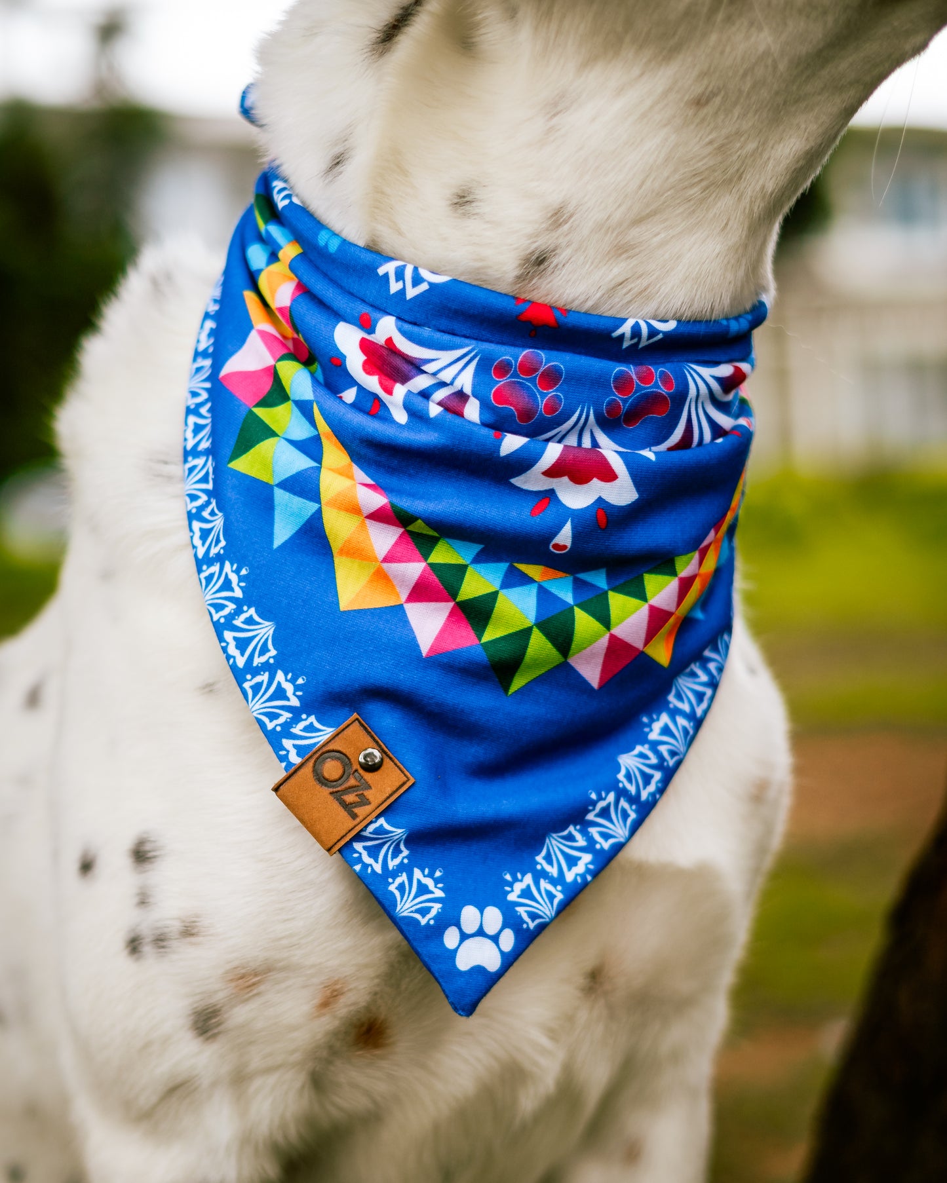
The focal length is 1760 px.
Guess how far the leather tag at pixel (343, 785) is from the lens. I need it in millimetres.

It's about 579 millimetres away.

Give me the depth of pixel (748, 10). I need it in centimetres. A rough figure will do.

It's about 54 centimetres away.

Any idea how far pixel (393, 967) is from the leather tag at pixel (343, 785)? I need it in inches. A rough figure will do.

The distance is about 3 inches.

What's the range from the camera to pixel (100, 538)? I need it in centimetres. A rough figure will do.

64 centimetres.

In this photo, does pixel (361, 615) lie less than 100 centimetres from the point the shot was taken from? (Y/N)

Y.

